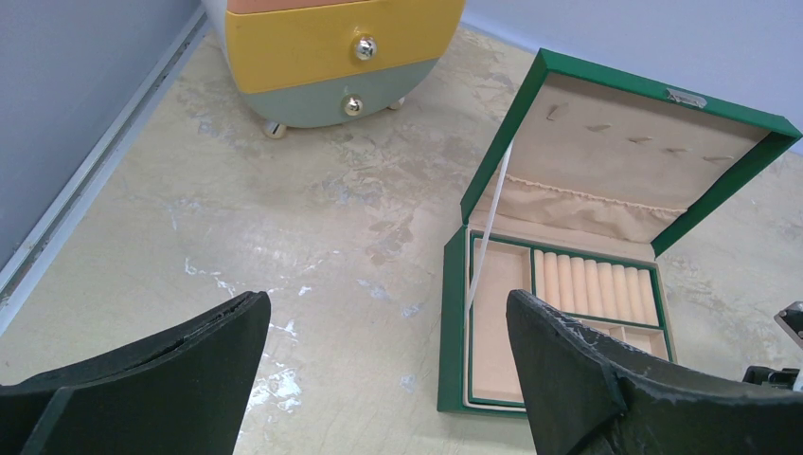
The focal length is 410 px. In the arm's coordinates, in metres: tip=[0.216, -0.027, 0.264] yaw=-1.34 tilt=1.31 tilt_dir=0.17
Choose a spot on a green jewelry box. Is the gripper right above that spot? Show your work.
Green jewelry box: pixel (623, 154)
Going straight down, the gripper lands at: (333, 382)
Offset right in the image ≈ 0.228 m
Offset up in the image ≈ 0.179 m
Image right, in the arm's axes = (cos(yaw), sin(yaw)) = (cos(-1.34), sin(-1.34)) = (0.229, -0.973)
Image up, in the arm's axes = (-sin(yaw), cos(yaw)) = (0.973, 0.229)
Move = offset right · image right + offset up · image up = 0.228 · (0.229, -0.973) + 0.179 · (0.973, 0.229) = (0.226, -0.181) m
Goal = tip + move = (0.216, -0.027) + (0.226, -0.181) = (0.442, -0.208) m
Length of the move = √(0.226² + (-0.181)²) = 0.290 m
Lined up (within 0.02 m)? 0.290 ≥ 0.02, so no
